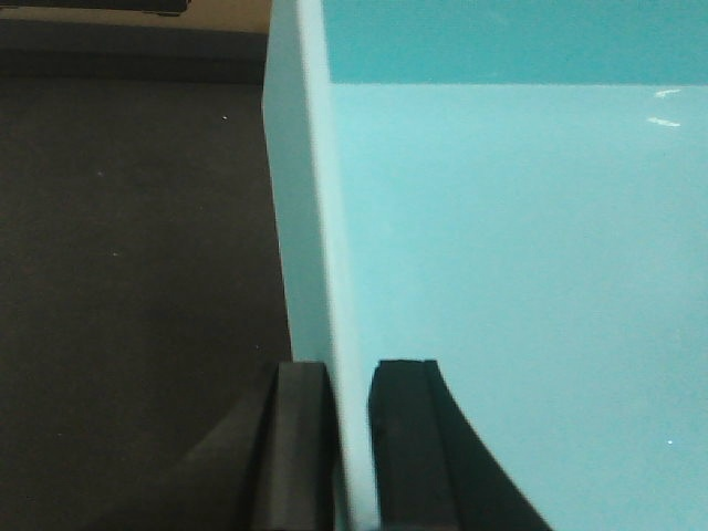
| the spot at <91, 420> z-depth | 444 mm. |
| the spot at <374, 216> camera distance | 208 mm. |
| camera range to the spot at <219, 90> | 747 mm. |
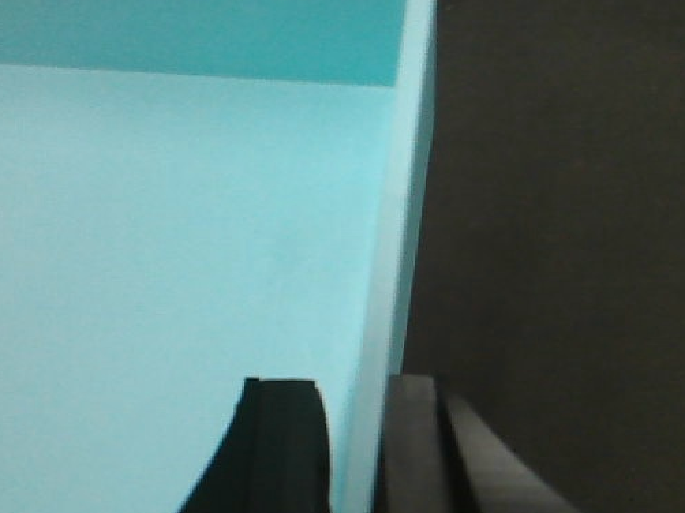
| the spot at <655, 10> z-depth | 783 mm. |
| the spot at <314, 264> camera distance | 239 mm. |
| camera range to the spot at <650, 386> | 516 mm. |
